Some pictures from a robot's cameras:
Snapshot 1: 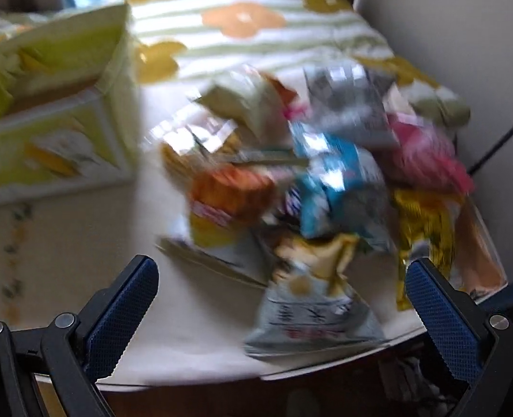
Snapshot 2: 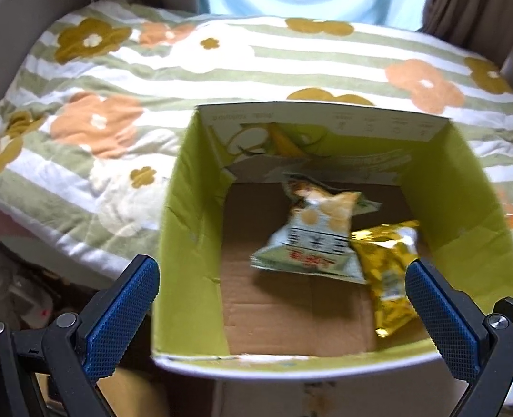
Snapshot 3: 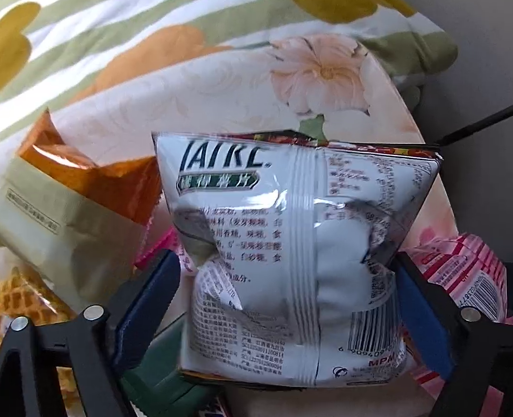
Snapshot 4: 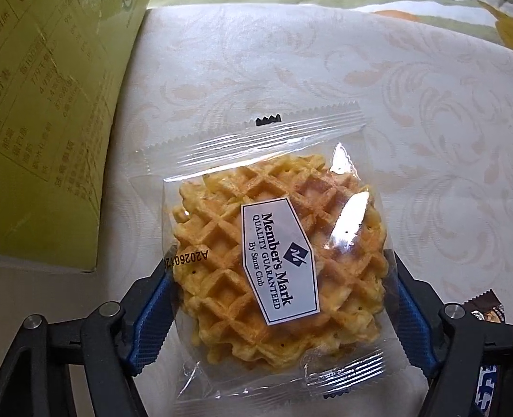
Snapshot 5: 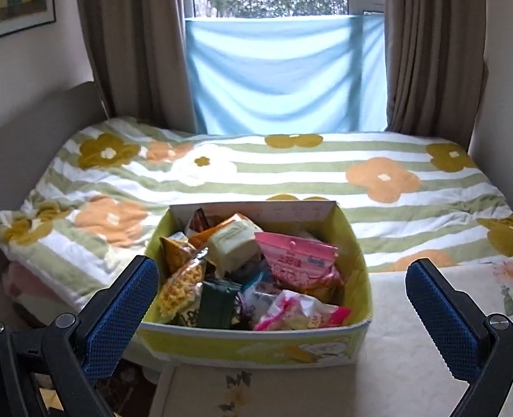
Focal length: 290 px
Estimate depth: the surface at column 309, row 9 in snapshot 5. Looks like 121.7 centimetres.
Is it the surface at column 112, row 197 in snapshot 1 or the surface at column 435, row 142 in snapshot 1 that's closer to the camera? The surface at column 435, row 142 in snapshot 1 is closest.
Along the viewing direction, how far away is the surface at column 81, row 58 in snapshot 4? It's 10.5 centimetres away.
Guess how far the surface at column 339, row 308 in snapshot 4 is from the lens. About 9.0 centimetres.
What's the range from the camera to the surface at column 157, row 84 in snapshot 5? Depth: 136.8 centimetres.
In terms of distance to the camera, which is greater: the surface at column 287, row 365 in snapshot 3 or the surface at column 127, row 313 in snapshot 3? I think the surface at column 287, row 365 in snapshot 3.
